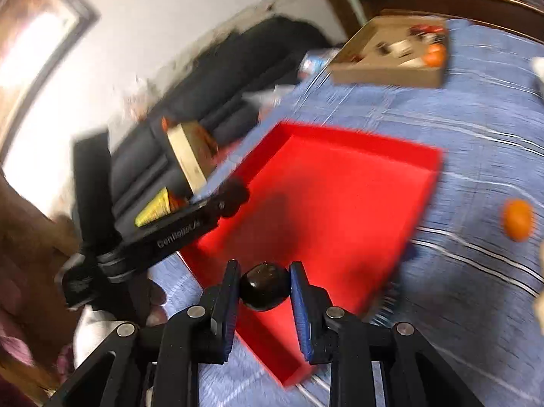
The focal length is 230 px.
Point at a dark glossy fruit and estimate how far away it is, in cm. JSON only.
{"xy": [264, 286], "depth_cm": 10.9}
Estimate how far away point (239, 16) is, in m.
1.023
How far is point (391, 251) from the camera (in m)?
0.174
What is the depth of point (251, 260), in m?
0.251
